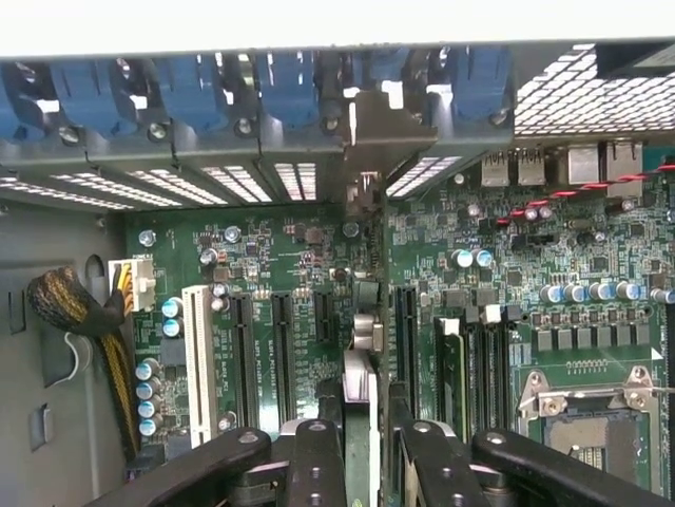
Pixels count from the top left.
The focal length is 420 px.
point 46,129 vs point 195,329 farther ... point 195,329
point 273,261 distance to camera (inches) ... 8.1
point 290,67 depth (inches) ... 3.3
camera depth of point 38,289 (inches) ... 5.3
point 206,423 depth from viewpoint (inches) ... 7.6
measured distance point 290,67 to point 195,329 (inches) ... 5.7
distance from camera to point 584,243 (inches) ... 8.4
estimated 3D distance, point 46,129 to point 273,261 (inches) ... 4.8
